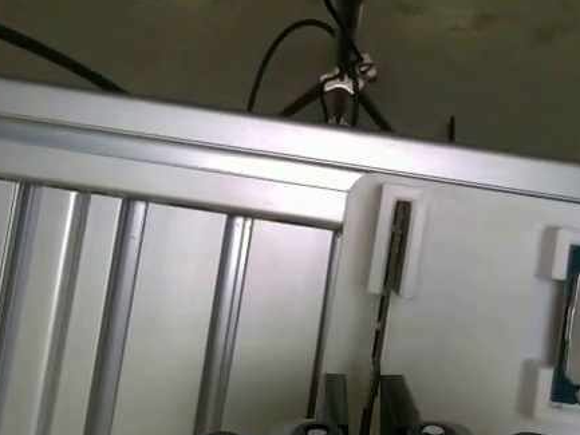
the thin stand located at (356, 2) z-depth: 16.1 inches
distance camera to the ram located at (394, 249): 6.6 inches
distance camera to the white tray located at (474, 311): 7.2 inches
the spot at (452, 95) observed depth: 41.0 inches
distance camera to the spot at (363, 428): 7.1 inches
distance from camera to the spot at (283, 170): 7.8 inches
